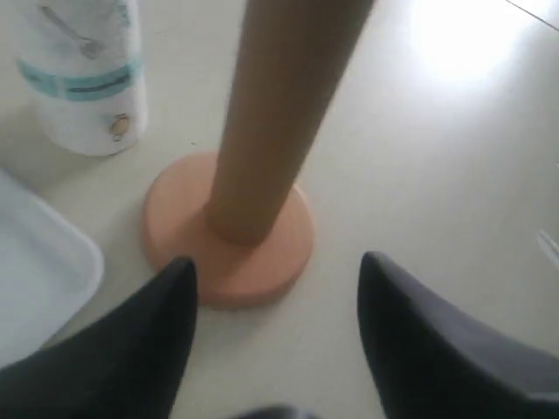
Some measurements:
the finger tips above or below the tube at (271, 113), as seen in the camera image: below
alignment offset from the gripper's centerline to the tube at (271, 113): 0.5 cm to the left, 3.6 cm up
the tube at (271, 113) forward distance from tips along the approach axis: 9.6 cm
